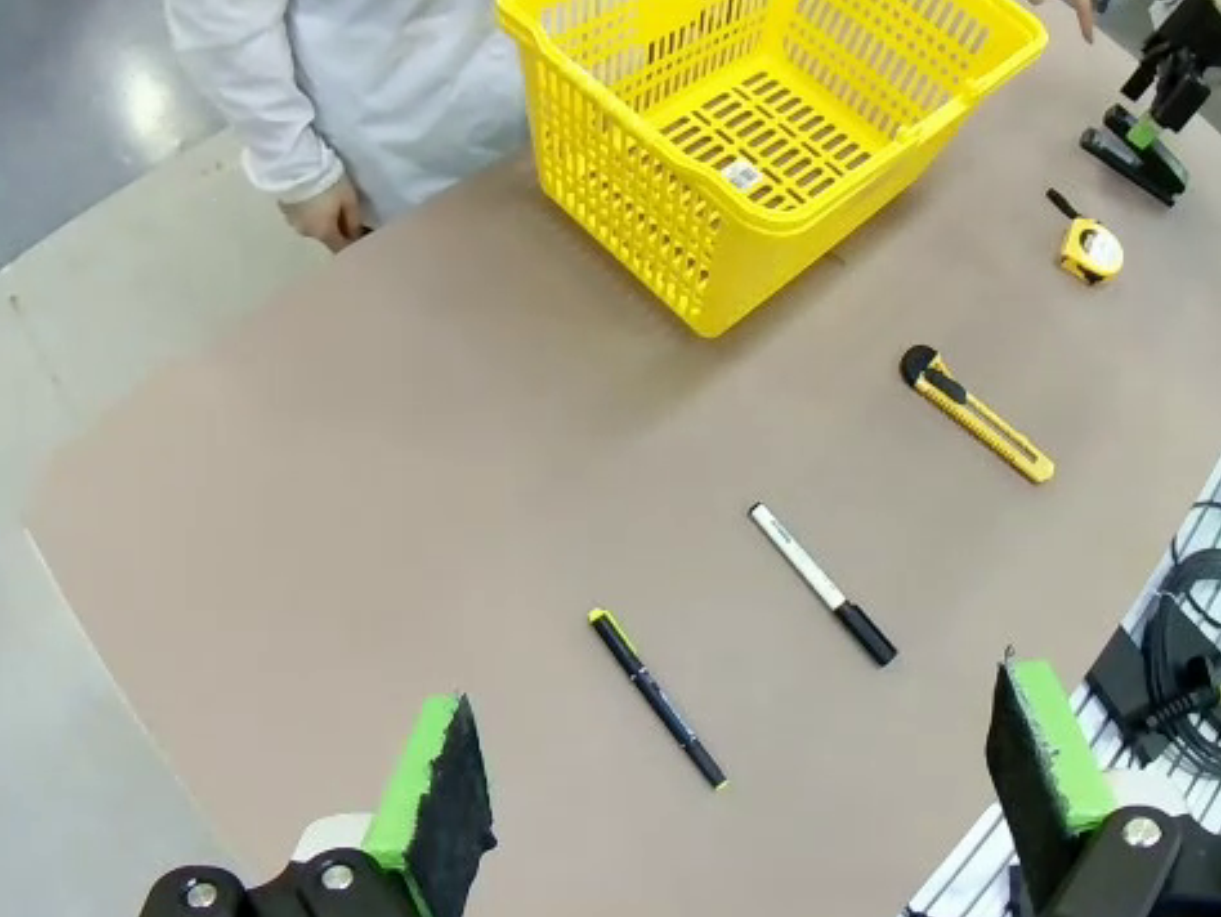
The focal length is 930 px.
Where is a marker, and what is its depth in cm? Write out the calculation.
Pixel: (838, 604)
Opposite edges: (753, 506), (890, 660)
Apparent size = √((890 − 753)² + (660 − 506)²) = 206 px
Real size ≈ 13.7 cm
Distance from the camera = focal length × real size ÷ apparent size = 930 × 13.7 ÷ 206 = 61.8 cm
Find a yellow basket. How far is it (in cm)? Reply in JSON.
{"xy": [758, 63], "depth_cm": 81.2}
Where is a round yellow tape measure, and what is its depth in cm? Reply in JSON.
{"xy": [1090, 251], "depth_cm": 76.7}
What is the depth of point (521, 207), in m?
0.701
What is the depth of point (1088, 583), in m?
0.642
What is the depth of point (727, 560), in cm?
60.3
